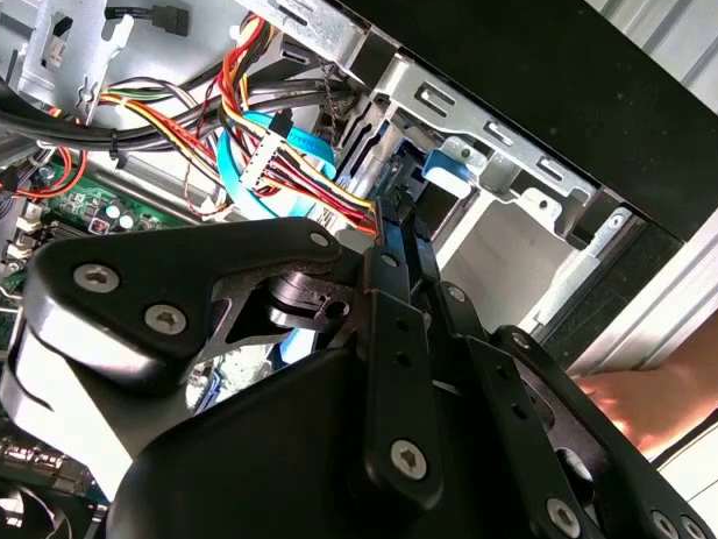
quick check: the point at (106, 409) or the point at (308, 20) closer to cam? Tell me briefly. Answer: Should be the point at (106, 409).
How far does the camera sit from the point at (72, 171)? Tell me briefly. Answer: That's 27.8cm.
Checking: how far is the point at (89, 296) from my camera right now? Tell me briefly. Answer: The depth is 6.7cm.
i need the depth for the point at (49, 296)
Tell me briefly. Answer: Its depth is about 6.5cm.
